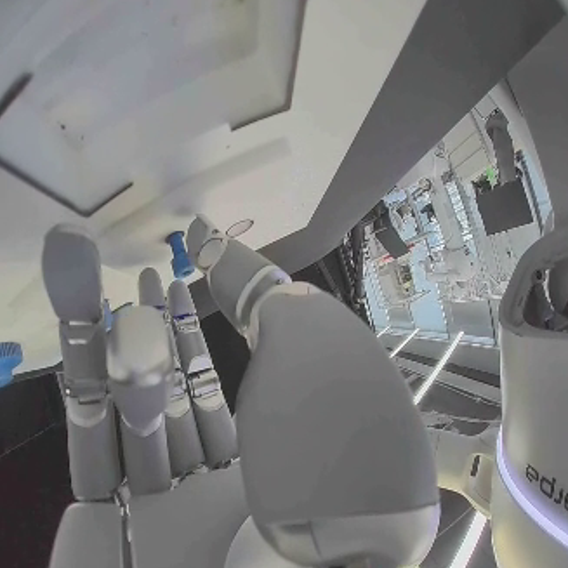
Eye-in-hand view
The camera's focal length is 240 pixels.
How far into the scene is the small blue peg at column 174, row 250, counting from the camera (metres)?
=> 0.123 metres.
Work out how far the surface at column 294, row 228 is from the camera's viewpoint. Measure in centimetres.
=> 27.1 centimetres.
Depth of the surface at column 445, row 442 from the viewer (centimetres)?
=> 36.7 centimetres.
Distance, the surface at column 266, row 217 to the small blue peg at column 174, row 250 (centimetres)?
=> 9.0 centimetres.
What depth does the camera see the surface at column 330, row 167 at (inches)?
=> 6.6 inches.
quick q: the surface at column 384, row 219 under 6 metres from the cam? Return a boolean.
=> True
